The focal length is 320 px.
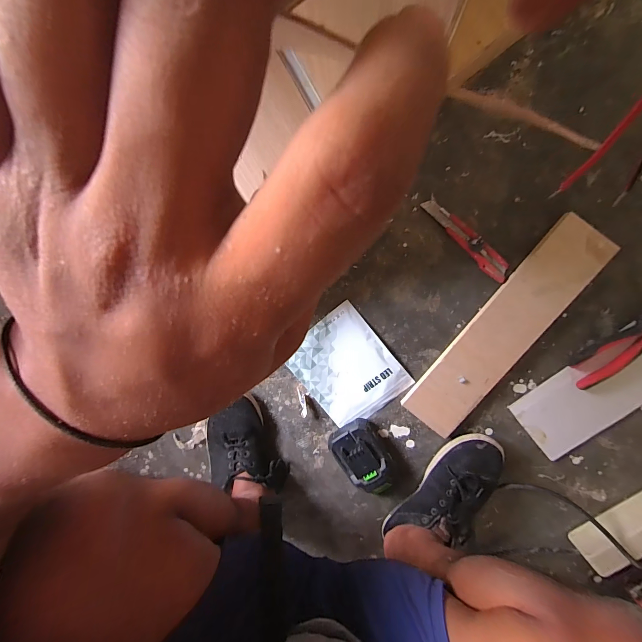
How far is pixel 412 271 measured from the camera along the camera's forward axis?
53.7cm

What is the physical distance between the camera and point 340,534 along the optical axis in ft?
1.989

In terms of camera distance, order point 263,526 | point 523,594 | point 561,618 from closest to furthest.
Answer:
point 561,618 < point 523,594 < point 263,526

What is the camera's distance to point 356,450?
0.537m

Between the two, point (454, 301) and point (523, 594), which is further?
point (454, 301)

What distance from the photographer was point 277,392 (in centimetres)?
58.6

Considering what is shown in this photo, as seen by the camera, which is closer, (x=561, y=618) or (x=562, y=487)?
(x=561, y=618)

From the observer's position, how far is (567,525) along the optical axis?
0.560 metres

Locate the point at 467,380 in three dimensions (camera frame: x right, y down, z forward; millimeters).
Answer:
(242, 98, 529)

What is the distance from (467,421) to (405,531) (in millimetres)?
206

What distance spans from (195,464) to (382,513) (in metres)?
0.370

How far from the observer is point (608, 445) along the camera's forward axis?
53.7cm

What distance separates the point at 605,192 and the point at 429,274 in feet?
0.797

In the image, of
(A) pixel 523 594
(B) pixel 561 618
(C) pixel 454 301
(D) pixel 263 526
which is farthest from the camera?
(C) pixel 454 301

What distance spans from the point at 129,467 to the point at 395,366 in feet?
1.803

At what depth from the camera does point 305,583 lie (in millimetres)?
385

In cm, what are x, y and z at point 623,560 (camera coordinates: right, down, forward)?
(47.7, 37.8, 50.3)

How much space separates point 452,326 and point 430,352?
0.189 feet

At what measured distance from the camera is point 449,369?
530 mm

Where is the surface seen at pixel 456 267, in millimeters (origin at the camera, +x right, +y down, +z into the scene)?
(227, -89, 534)

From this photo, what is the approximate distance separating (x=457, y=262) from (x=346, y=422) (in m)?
0.336

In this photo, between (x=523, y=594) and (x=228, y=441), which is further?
(x=228, y=441)

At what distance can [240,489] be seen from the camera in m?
0.528
